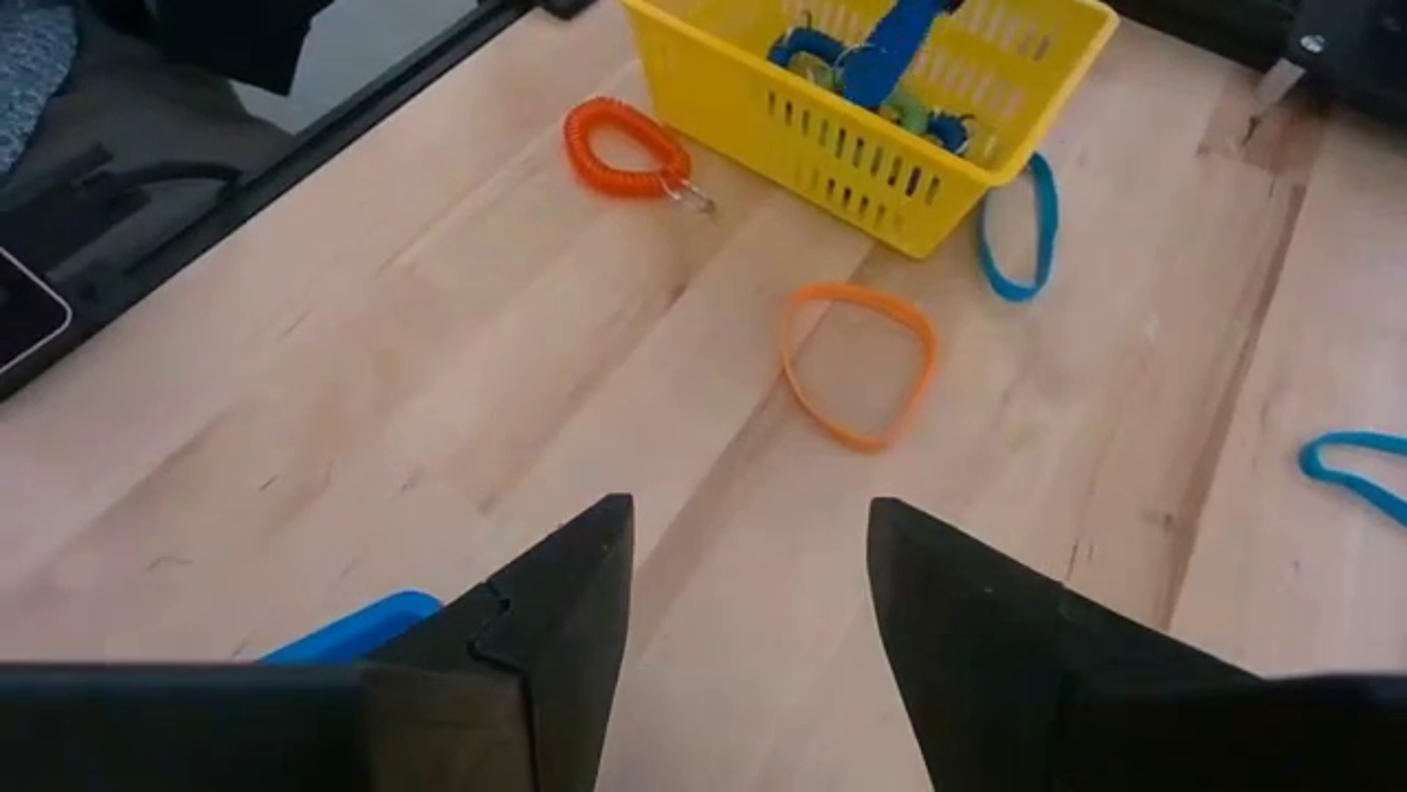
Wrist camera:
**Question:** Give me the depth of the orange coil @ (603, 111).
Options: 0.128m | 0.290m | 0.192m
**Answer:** 0.290m

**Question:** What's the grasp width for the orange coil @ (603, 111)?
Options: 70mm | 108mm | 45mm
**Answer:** 45mm

